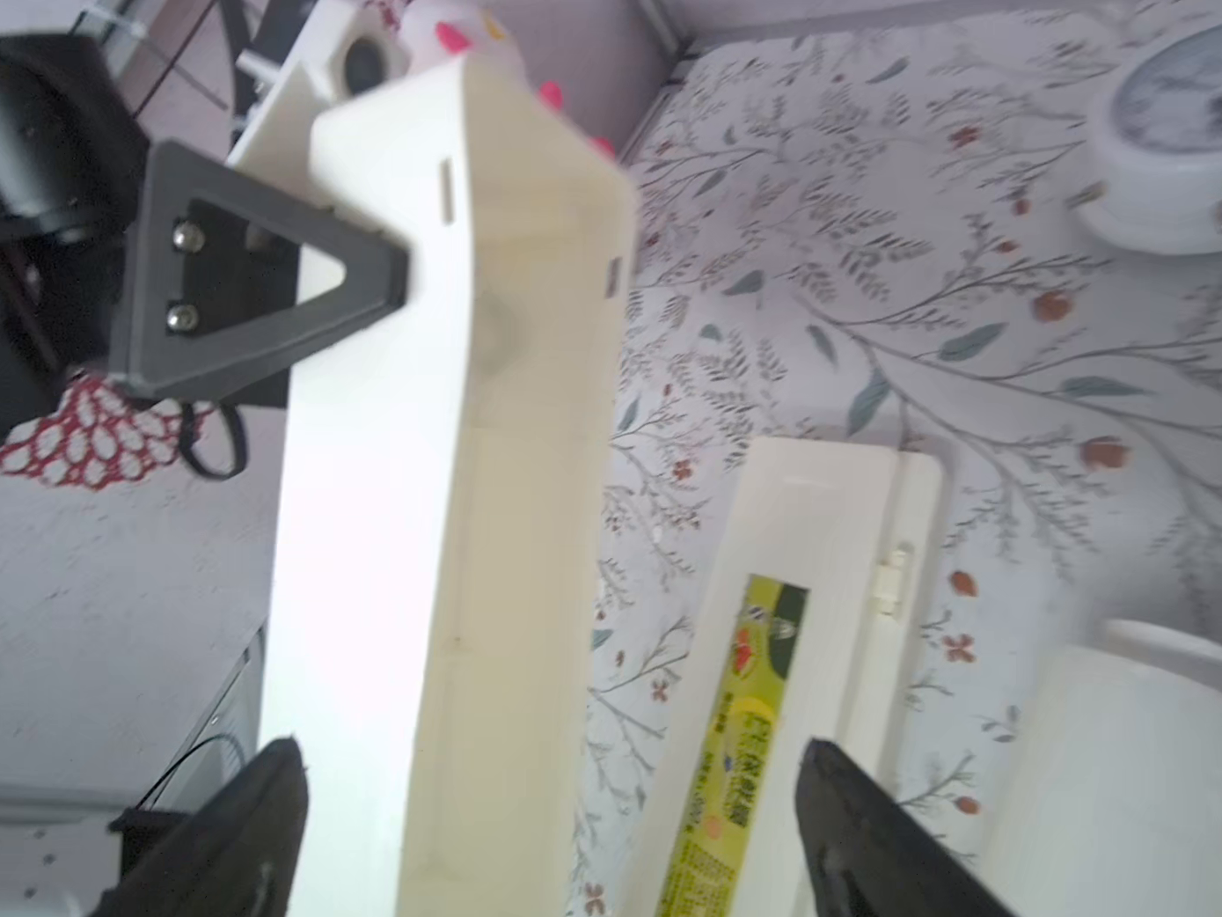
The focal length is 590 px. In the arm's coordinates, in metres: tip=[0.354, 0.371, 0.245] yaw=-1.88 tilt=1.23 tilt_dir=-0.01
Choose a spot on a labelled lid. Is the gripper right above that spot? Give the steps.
Labelled lid: at (811, 564)
Where the gripper would land: (924, 871)
Offset right in the picture ≈ 0.000 m
Offset up in the picture ≈ 0.108 m
Picture right, in the arm's axes = (cos(yaw), sin(yaw)) = (cos(-1.88), sin(-1.88)) = (-0.304, -0.953)
Picture up, in the arm's axes = (-sin(yaw), cos(yaw)) = (0.953, -0.304)
Move = offset right × picture right + offset up × picture up = 0.000 × (-0.304, -0.953) + 0.108 × (0.953, -0.304) = (0.103, -0.033) m
Target = tip + move = (0.354, 0.371) + (0.103, -0.033) = (0.457, 0.338) m
Length of the move = √(0.103² + (-0.033)²) = 0.108 m
Lined up (within 0.02 m)? 0.108 ≥ 0.02, so no
